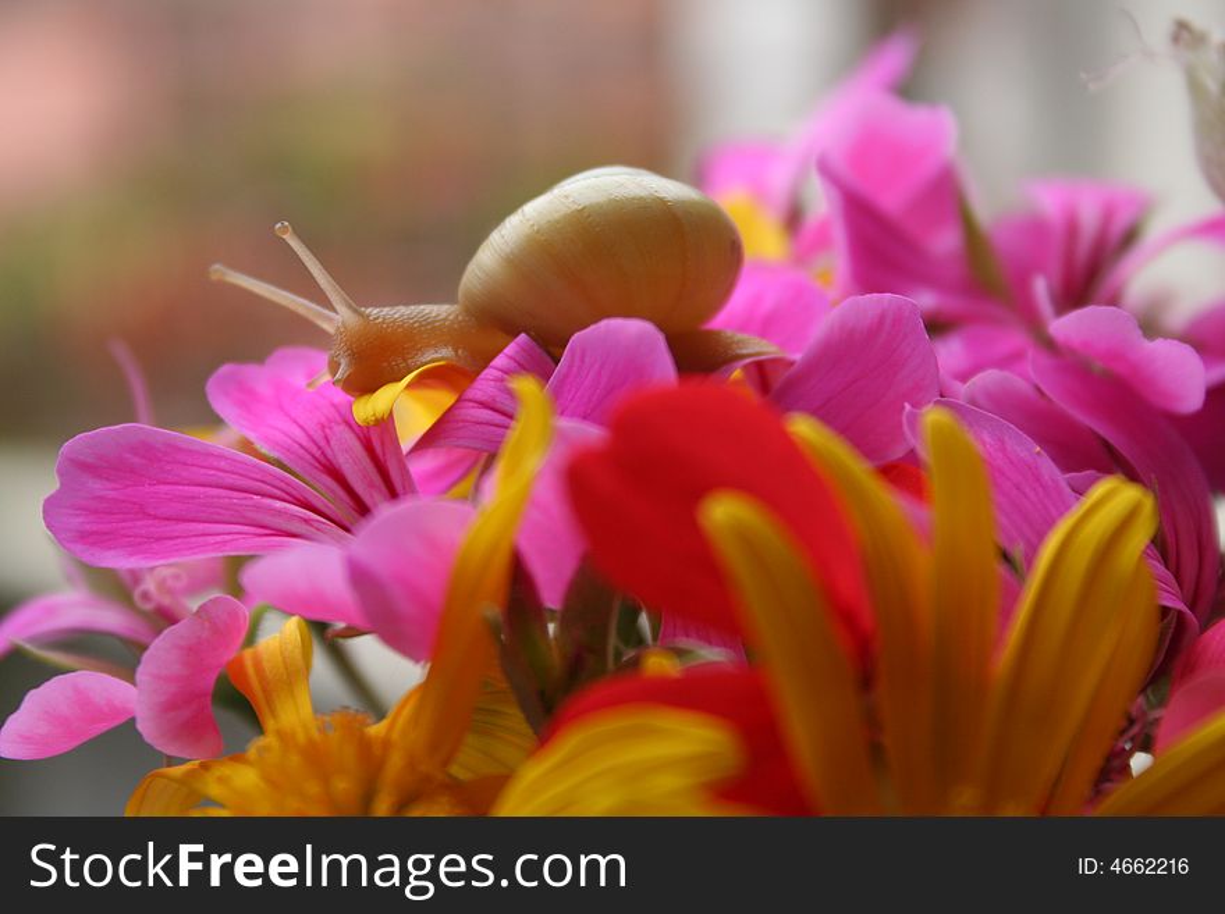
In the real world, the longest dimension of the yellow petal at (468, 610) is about 2.9 centimeters.
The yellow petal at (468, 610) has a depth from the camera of 13.1 centimeters.
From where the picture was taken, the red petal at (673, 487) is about 12.6 centimeters away.
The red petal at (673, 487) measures 1.4 centimeters across.
